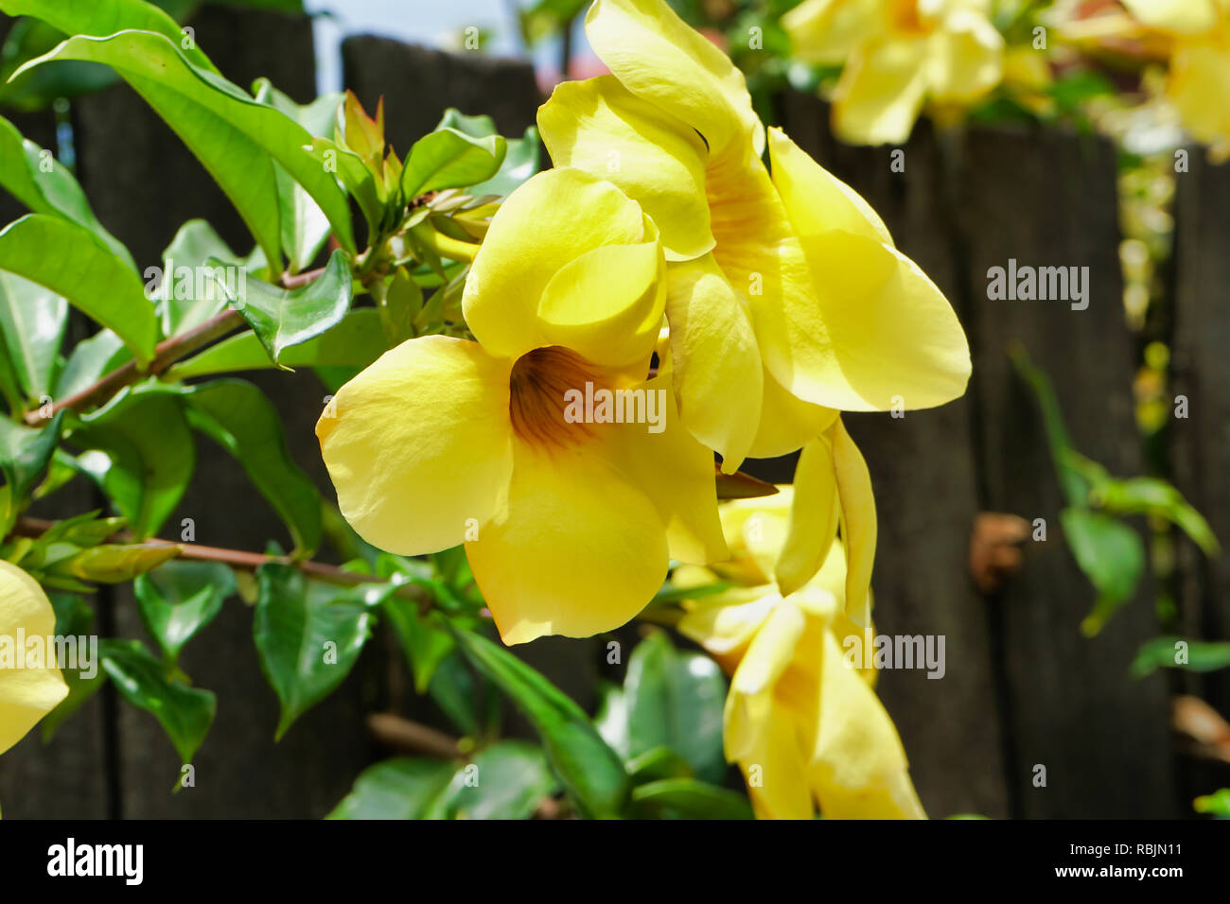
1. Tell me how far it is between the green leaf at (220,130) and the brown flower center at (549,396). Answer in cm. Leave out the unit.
9.8
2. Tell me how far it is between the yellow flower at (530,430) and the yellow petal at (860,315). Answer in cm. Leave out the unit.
6.6
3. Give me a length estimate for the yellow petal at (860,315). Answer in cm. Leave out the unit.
5.6
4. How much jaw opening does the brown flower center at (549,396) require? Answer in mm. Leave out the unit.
20
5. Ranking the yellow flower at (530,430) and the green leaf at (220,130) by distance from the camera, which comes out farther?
green leaf
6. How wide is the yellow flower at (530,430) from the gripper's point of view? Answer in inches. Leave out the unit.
3.3
